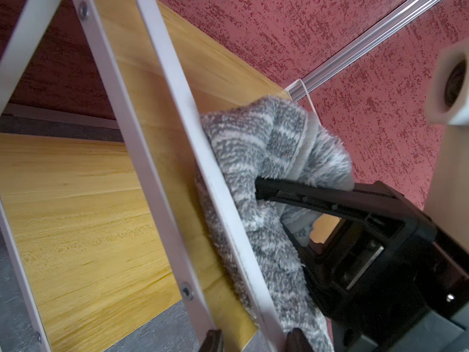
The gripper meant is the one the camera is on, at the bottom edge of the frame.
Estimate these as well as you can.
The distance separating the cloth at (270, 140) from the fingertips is 3 inches.
